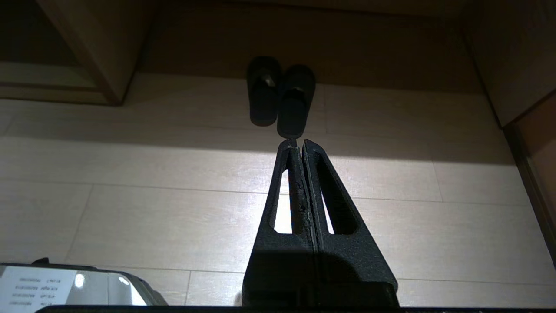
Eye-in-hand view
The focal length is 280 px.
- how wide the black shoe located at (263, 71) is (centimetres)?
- 9.5 centimetres
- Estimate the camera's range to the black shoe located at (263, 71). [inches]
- 34.2 inches
